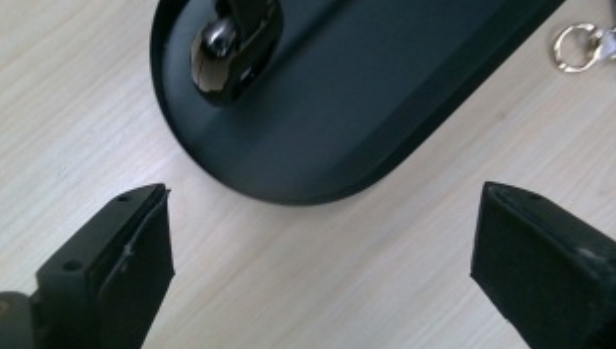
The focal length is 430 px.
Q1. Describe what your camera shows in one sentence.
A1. Between two black gripper fingers, a dark tray with a glossy black object in it rests on a pale wood-grain surface, with a shiny metal ring at the upper right.

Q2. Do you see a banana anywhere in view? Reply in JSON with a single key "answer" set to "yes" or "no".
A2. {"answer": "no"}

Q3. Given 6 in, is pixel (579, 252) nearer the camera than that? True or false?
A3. True.

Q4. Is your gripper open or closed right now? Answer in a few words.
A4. It's open.

